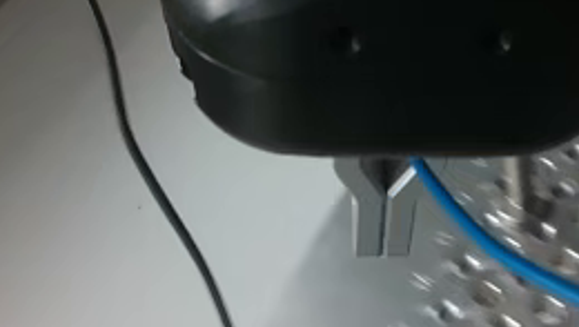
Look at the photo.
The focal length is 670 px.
Operator: Which of the spot at column 47, row 179 or the spot at column 136, row 58 is the shorter distance from the camera? Answer in a sentence.
Robot: Weighing the spot at column 47, row 179 against the spot at column 136, row 58 for camera distance, the nearer is the spot at column 47, row 179.
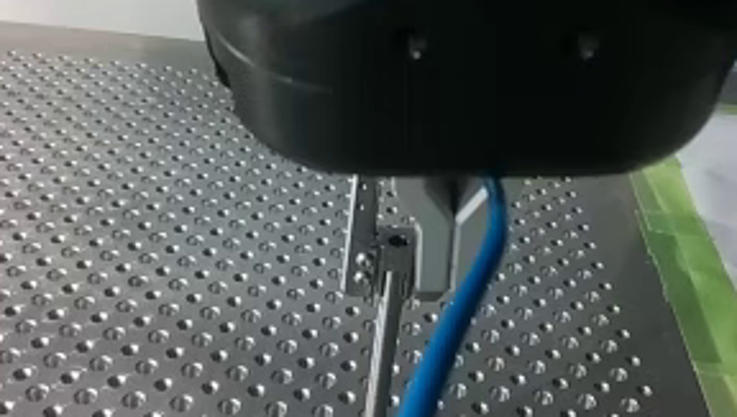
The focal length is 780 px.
Operator: Which of the spot at column 55, row 126 or the thin post at column 380, row 336 is the shorter distance from the camera? Answer in a sentence.
Robot: Weighing the spot at column 55, row 126 against the thin post at column 380, row 336 for camera distance, the nearer is the thin post at column 380, row 336.
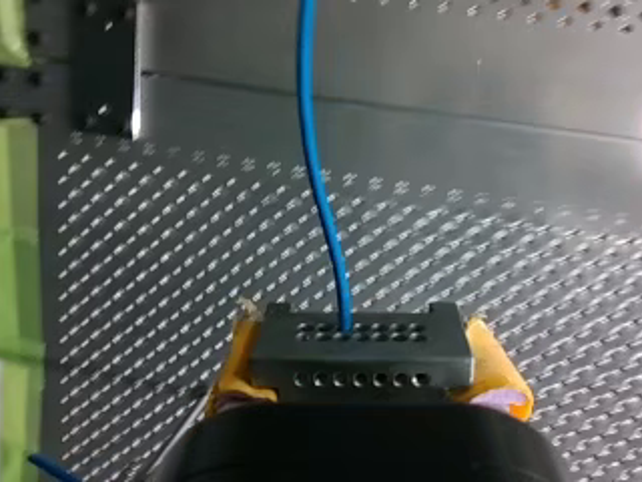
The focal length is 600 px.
Operator: Which of the spot at column 594, row 356 or the spot at column 25, row 282 is the shorter distance from the camera? Answer in a sentence.
Robot: Weighing the spot at column 594, row 356 against the spot at column 25, row 282 for camera distance, the nearer is the spot at column 594, row 356.
